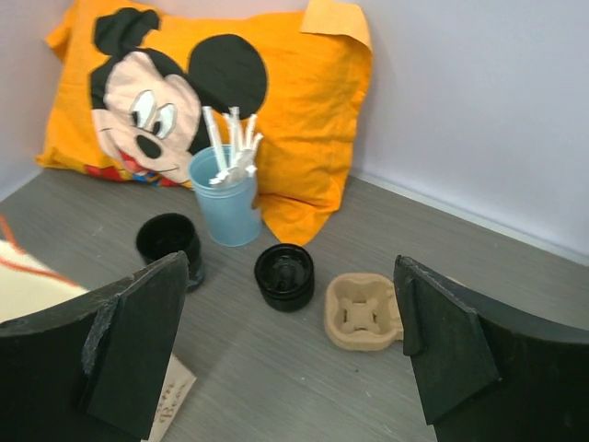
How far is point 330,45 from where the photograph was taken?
1.829ft

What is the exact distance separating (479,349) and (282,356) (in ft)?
1.65

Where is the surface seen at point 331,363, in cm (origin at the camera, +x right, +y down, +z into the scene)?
(5.4, 21.3, 53.6)

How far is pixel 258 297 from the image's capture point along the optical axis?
0.60m

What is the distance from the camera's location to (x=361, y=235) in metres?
0.68

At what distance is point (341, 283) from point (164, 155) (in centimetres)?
41.9

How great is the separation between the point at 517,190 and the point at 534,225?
84 mm

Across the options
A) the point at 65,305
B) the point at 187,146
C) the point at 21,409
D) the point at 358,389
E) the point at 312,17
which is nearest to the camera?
the point at 21,409

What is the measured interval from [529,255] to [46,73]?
106.6cm

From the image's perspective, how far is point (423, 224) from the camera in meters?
0.69

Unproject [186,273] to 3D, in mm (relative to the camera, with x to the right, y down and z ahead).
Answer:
(-46, 22, 150)

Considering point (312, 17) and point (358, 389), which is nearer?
point (358, 389)

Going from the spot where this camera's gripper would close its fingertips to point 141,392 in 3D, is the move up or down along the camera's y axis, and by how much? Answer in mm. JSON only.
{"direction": "down", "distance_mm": 33}

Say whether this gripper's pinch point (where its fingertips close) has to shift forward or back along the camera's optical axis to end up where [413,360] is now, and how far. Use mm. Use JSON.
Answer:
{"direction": "back", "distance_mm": 26}

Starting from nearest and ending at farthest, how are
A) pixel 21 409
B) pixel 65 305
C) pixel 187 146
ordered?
1. pixel 21 409
2. pixel 65 305
3. pixel 187 146

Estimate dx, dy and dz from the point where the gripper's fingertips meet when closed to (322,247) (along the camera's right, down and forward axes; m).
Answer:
(0.052, 0.031, 0.514)

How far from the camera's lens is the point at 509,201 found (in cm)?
65.8

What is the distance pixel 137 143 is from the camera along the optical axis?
70.2 cm

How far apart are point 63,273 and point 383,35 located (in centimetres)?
68.4

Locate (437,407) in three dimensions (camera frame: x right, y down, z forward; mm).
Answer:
(41, 54, 103)

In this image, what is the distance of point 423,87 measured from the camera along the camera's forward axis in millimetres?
597

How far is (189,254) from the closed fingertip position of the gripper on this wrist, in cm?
40.4

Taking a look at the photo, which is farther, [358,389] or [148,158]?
[148,158]

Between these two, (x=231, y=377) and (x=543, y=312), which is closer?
(x=231, y=377)

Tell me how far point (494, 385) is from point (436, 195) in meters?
0.70

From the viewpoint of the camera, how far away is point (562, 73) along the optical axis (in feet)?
1.59

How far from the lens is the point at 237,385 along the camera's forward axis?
1.709 feet
